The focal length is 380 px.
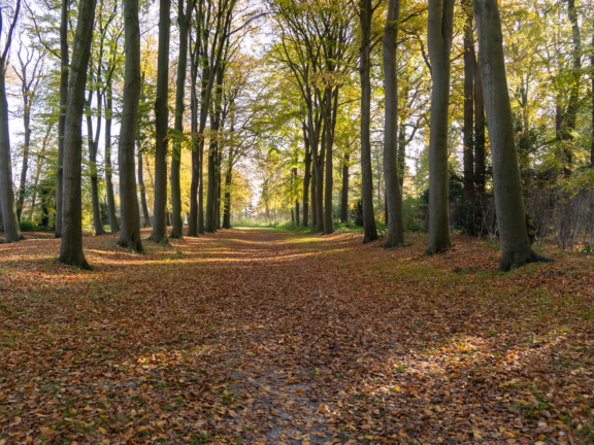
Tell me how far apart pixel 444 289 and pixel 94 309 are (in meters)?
6.67

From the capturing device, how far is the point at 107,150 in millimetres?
23621

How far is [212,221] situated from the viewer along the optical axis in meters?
27.4

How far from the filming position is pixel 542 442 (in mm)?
3010

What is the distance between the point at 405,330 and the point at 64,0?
18.6m

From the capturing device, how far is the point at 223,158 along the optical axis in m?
29.3

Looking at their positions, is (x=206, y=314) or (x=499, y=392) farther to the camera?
(x=206, y=314)

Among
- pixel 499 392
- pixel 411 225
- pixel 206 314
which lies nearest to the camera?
pixel 499 392

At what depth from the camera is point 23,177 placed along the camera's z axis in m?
25.6

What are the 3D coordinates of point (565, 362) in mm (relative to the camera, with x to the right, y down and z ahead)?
(2894, 1508, 4158)

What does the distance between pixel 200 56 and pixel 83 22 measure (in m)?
12.4

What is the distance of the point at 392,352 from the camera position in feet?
16.3

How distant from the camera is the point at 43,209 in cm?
2487

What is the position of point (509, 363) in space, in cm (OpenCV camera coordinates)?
(240, 159, 433)

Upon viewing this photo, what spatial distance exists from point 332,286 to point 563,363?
539 cm

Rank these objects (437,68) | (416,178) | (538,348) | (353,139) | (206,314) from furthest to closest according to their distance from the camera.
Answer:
(416,178)
(353,139)
(437,68)
(206,314)
(538,348)

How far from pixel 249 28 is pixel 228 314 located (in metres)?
19.9

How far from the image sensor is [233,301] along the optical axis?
771 centimetres

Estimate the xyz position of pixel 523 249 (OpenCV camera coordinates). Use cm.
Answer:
(487, 59, 827)

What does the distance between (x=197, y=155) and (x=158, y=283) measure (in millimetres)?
14158

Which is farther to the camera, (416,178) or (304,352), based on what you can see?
(416,178)

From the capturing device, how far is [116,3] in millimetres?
18063

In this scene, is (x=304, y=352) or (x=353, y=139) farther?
(x=353, y=139)
